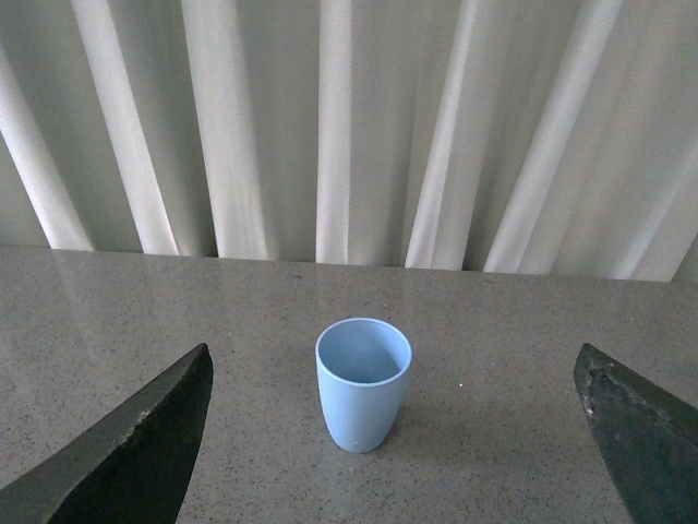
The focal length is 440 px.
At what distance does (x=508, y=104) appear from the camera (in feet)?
1.775

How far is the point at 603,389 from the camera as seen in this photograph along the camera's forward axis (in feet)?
0.292

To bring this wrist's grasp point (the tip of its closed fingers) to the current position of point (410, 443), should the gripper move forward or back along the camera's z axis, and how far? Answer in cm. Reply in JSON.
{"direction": "forward", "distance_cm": 29.9}

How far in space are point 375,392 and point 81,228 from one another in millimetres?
571

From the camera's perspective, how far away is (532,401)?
445mm

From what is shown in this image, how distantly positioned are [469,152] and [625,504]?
1.651ft

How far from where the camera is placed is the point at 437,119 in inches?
20.48

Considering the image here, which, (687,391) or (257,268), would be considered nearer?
(687,391)

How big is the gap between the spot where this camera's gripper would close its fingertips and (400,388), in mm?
255

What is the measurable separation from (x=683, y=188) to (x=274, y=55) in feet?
1.774

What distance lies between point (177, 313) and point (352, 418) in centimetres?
30.7

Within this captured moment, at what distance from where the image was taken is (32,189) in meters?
0.620

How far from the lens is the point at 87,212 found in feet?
2.182

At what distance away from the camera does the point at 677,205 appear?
0.563m

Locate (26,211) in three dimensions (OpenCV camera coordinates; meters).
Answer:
(-0.498, -0.089, 0.667)

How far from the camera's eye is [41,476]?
6.1 centimetres

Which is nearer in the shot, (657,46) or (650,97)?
(657,46)

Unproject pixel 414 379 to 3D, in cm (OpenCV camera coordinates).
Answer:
(7.2, 11.9, 46.8)

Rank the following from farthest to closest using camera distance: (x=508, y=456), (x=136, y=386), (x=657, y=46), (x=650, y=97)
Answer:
(x=650, y=97) > (x=657, y=46) > (x=136, y=386) > (x=508, y=456)

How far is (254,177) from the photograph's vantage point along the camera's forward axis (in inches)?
23.18

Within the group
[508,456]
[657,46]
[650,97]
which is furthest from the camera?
[650,97]

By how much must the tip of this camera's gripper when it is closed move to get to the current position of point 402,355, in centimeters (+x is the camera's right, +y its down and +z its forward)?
(3.7, 5.2, 26.6)

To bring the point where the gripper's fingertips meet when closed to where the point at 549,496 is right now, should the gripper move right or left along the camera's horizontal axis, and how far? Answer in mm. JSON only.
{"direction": "right", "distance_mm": 158}

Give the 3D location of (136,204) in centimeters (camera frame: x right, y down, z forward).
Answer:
(-30.8, -9.3, 63.1)

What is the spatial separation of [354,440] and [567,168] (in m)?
0.430

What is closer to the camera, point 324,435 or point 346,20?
point 324,435

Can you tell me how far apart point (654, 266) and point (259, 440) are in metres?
0.595
